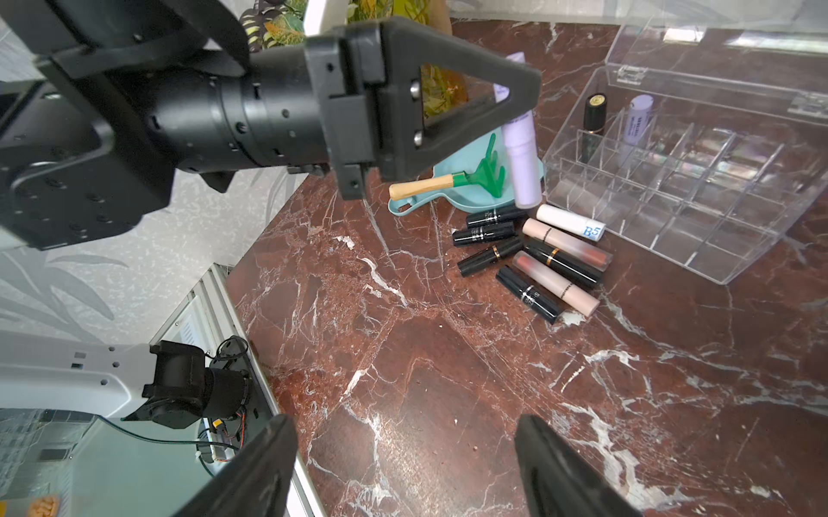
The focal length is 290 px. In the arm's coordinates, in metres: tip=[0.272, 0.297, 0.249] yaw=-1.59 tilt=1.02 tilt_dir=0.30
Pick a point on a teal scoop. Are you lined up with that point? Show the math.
Teal scoop: pixel (450, 194)
Spot straight below the gripper: (516, 426)
Gap right in the image ≈ -0.042 m
Gap up in the image ≈ 0.269 m
Image right, in the arm's axes = (cos(yaw), sin(yaw)) = (cos(-1.59), sin(-1.59)) = (-0.019, -1.000)
Image up, in the arm's axes = (-sin(yaw), cos(yaw)) = (1.000, -0.019)
Move = gap right * image right + gap up * image up = -0.042 * (-0.019, -1.000) + 0.269 * (1.000, -0.019) = (0.270, 0.037) m
Goal = tip + move = (0.272, 0.297) + (0.270, 0.037) = (0.542, 0.334) m
Length of the move = sqrt(0.270^2 + 0.037^2) = 0.273 m
Lined up (within 0.02 m)? 0.273 >= 0.02, so no
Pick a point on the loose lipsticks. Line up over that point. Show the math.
Loose lipsticks: pixel (541, 255)
Spot straight below the gripper: (516, 426)
Gap right in the image ≈ 0.054 m
Gap up in the image ≈ 0.157 m
Image right, in the arm's axes = (cos(yaw), sin(yaw)) = (cos(-1.59), sin(-1.59)) = (-0.019, -1.000)
Image up, in the arm's axes = (-sin(yaw), cos(yaw)) = (1.000, -0.019)
Move = gap right * image right + gap up * image up = 0.054 * (-0.019, -1.000) + 0.157 * (1.000, -0.019) = (0.156, -0.057) m
Goal = tip + move = (0.272, 0.297) + (0.156, -0.057) = (0.428, 0.240) m
Length of the move = sqrt(0.156^2 + (-0.057)^2) = 0.166 m
Lined up already (within 0.02 m)? 0.166 >= 0.02, so no
